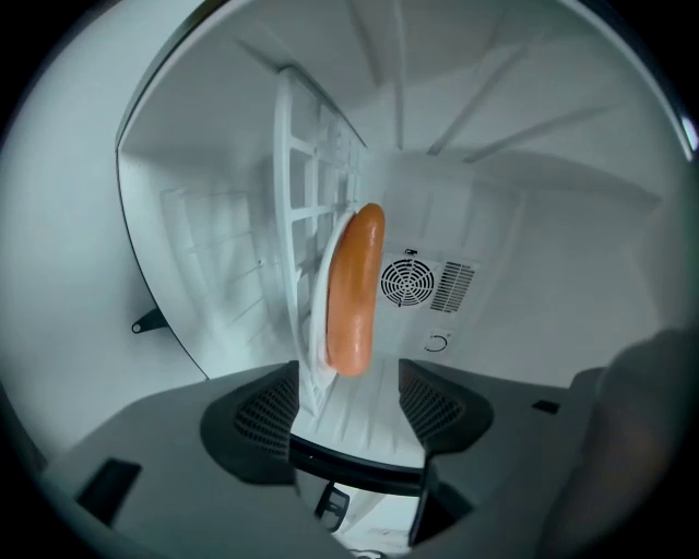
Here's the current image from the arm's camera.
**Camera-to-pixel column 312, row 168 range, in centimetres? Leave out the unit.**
8.6

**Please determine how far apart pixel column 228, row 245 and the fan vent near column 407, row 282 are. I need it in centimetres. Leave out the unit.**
26.9

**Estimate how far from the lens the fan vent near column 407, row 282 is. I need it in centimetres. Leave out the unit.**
24.5

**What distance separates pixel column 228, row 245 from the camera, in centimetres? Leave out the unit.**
19.8

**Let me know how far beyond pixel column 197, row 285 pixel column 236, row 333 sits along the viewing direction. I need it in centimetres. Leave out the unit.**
6.7

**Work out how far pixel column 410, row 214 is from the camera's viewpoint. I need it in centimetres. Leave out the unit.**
20.8

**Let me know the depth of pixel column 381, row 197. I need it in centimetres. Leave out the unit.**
20.7

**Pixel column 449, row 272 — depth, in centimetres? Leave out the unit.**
22.7

